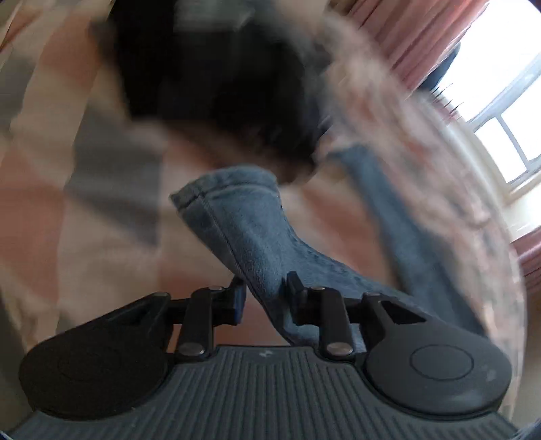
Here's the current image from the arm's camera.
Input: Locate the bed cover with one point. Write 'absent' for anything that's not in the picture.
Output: (101, 237)
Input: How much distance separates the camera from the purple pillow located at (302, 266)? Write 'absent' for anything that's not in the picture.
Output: absent
